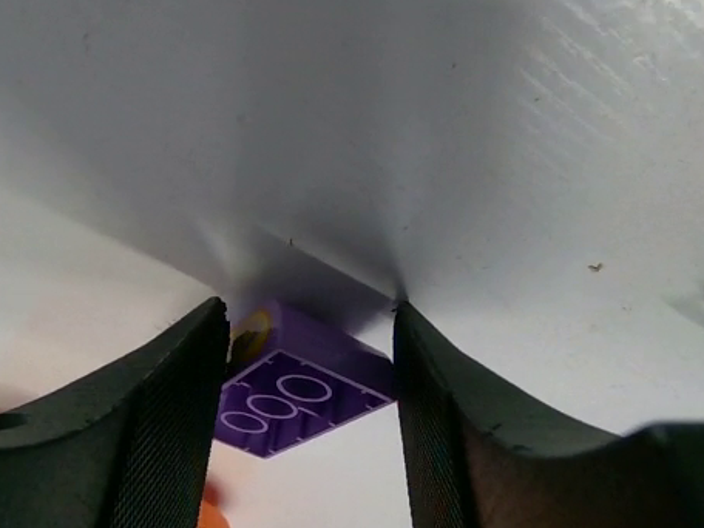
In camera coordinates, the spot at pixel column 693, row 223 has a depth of 11.2 cm.
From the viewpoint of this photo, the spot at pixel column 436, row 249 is 12.9 cm away.
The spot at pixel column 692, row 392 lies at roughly 16.2 cm from the camera.
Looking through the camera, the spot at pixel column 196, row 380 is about 11.7 cm away.
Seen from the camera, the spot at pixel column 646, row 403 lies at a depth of 17.0 cm.
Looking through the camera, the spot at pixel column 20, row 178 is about 12.8 cm away.
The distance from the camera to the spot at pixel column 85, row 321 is 17.8 cm.
